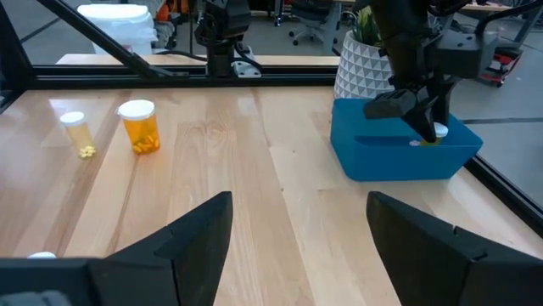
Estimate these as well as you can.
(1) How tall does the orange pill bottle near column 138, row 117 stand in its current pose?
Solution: About 65mm.
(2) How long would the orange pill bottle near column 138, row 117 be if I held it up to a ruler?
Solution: About 75mm.
